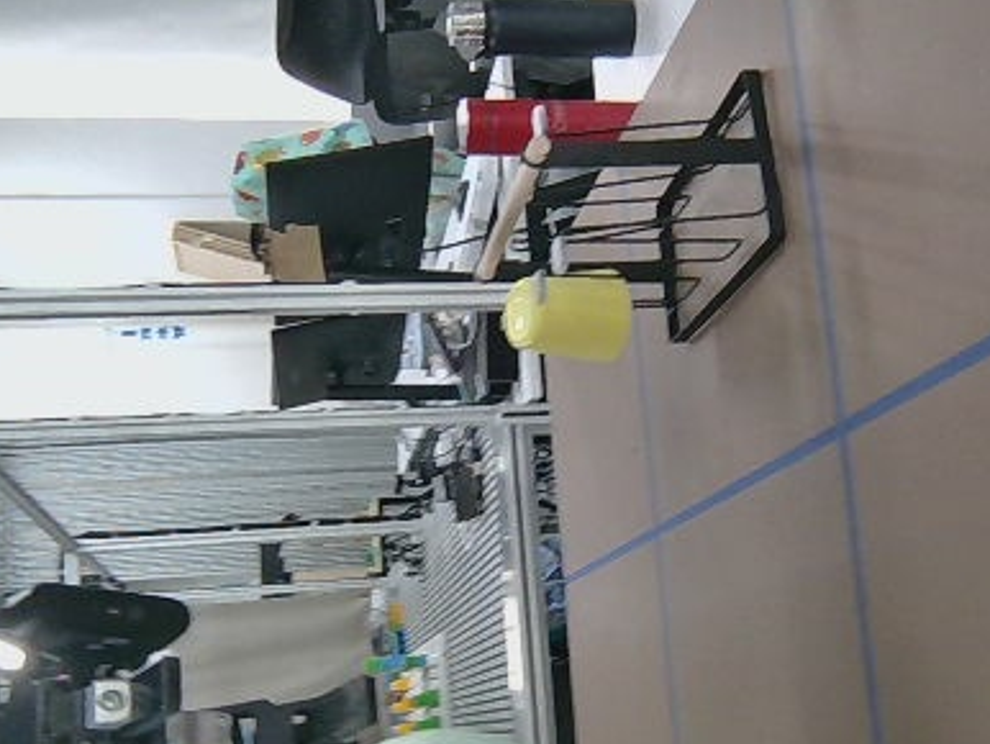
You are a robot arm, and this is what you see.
The yellow cup at x=575, y=316: how long? A rough figure will do.
~4 inches
What's the range from the camera to the yellow cup at x=575, y=316? A rough figure will do.
~38 inches
